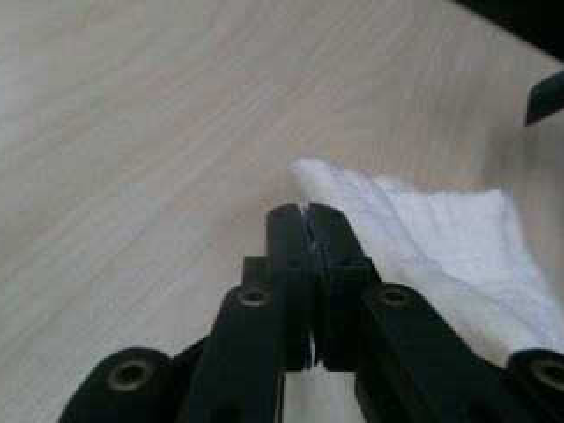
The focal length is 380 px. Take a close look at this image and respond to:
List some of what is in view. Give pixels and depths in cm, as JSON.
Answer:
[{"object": "cloth", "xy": [437, 238], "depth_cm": 17.4}]

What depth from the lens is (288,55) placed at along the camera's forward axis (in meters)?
0.25

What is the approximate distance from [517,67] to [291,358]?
0.38 m

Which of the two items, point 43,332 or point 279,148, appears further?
point 279,148

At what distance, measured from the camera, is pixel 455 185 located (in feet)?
0.75

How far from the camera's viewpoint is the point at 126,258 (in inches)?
5.75

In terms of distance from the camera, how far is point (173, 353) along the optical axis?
0.13 m

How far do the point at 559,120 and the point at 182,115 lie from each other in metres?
0.30

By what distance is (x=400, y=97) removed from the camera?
26.5 cm

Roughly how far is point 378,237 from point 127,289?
0.10m

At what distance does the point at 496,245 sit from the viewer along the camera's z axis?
0.18 meters

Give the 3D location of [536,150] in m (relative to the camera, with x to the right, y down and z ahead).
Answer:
(0.182, -0.044, 0.280)

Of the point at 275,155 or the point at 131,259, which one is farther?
the point at 275,155

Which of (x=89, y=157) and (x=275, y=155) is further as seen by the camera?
(x=275, y=155)

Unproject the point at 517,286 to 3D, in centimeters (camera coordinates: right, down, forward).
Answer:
(10.1, 3.2, 16.7)

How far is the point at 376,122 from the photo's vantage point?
241mm

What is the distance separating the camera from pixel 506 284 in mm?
167

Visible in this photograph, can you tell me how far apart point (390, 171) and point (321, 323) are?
154mm
